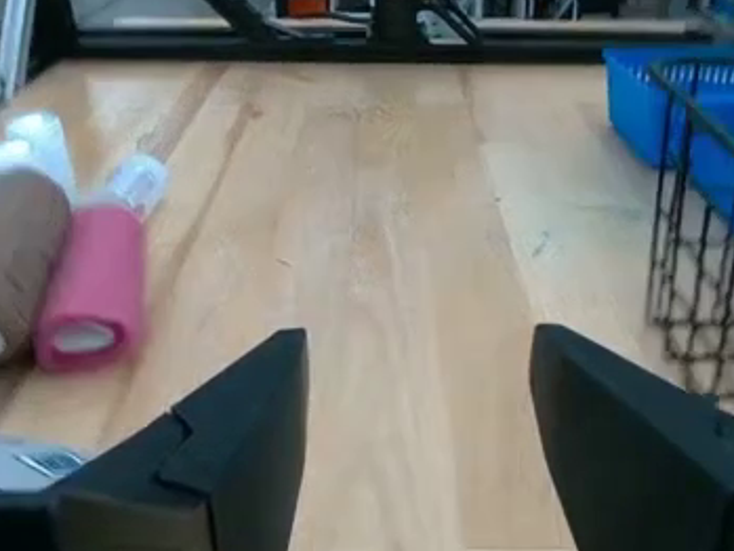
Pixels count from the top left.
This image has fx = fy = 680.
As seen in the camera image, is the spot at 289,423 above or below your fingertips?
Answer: below
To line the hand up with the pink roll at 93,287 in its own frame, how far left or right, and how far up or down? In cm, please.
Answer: left by 13 centimeters; down by 8 centimeters
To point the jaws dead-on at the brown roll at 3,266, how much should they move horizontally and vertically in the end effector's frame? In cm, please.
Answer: left by 16 centimeters; down by 6 centimeters
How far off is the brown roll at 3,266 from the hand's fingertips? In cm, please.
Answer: 25 centimeters
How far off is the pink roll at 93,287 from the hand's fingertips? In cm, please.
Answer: 24 centimeters
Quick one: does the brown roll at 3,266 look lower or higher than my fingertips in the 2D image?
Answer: higher
